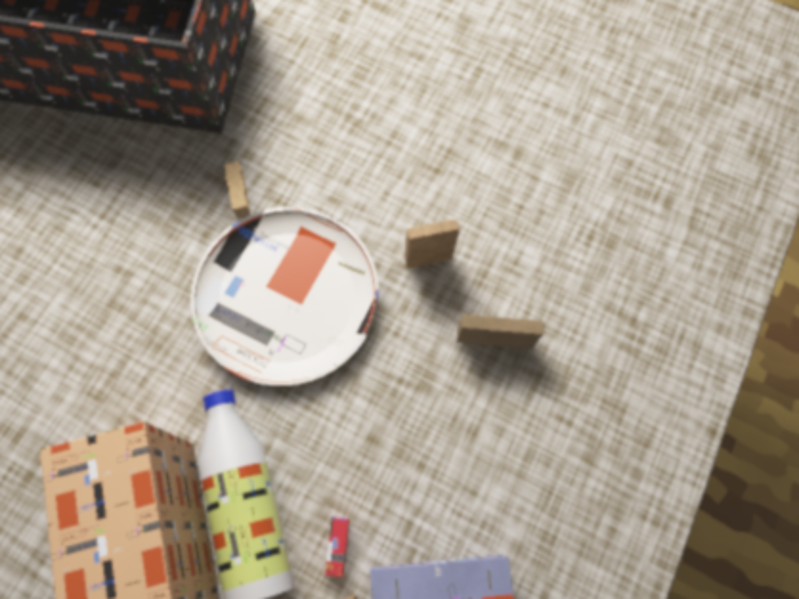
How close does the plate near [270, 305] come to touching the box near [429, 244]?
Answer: 35 mm
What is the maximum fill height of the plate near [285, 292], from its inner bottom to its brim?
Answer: 15 mm
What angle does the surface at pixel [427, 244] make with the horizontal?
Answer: 89 degrees
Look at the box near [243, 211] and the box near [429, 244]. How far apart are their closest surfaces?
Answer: 176 mm
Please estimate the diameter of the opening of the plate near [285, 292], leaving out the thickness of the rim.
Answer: 187 mm
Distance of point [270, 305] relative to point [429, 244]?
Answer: 180 mm
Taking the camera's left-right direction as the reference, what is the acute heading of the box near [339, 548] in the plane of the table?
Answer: 84 degrees
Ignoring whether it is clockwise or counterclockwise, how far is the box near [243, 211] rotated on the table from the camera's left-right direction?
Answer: 76 degrees
